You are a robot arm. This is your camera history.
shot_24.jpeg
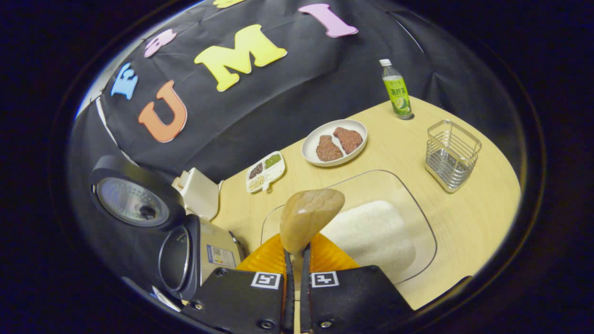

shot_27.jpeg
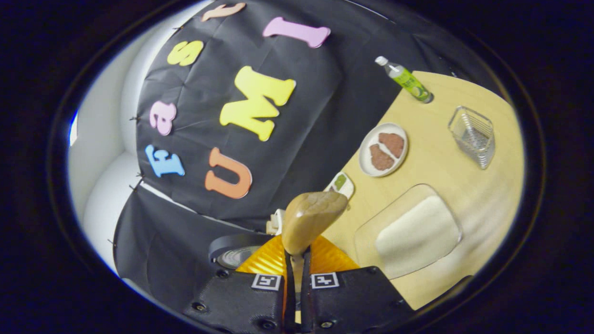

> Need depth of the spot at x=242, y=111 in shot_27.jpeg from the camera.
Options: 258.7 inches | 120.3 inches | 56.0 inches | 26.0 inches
26.0 inches
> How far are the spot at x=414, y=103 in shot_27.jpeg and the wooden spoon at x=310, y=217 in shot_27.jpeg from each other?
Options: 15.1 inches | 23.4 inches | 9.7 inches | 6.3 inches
23.4 inches
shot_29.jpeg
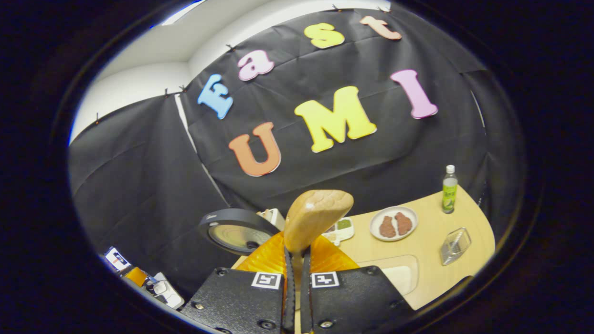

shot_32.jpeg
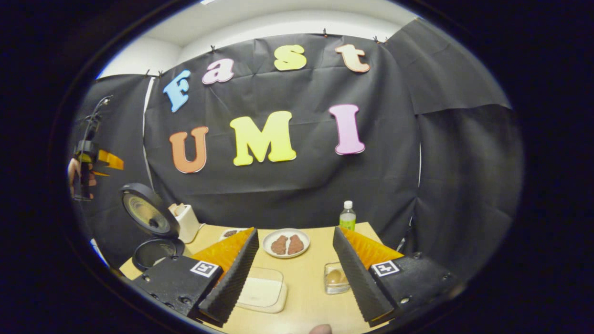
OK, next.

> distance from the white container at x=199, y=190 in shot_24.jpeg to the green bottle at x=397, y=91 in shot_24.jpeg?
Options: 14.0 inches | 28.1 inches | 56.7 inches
28.1 inches
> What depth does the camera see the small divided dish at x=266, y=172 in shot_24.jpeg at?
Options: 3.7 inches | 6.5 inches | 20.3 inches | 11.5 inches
20.3 inches
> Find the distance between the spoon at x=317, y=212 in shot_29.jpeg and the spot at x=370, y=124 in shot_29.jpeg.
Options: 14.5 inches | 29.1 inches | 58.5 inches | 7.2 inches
29.1 inches
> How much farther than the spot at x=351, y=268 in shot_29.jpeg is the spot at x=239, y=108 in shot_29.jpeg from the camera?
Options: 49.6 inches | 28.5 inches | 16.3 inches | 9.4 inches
28.5 inches
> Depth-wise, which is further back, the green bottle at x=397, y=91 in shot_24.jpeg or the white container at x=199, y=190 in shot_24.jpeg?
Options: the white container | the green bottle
the white container
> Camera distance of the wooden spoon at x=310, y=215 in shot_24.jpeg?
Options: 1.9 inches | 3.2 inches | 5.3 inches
3.2 inches
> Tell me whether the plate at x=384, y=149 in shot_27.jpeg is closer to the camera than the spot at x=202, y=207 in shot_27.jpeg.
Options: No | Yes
Yes
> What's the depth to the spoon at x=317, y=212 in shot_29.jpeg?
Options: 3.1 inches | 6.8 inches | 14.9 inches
3.1 inches
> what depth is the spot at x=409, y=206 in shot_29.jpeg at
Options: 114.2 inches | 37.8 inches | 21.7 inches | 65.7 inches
21.7 inches
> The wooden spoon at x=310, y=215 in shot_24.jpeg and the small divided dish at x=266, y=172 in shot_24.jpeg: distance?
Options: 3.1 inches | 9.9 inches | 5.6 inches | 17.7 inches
17.7 inches
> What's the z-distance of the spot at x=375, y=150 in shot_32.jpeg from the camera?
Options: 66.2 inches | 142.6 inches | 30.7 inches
30.7 inches
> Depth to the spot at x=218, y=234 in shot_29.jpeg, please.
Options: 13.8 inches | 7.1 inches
13.8 inches
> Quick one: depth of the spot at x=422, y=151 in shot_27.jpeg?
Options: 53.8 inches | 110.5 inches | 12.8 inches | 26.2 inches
12.8 inches
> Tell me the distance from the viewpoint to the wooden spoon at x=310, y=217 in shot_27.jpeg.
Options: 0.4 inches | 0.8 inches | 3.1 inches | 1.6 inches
3.1 inches
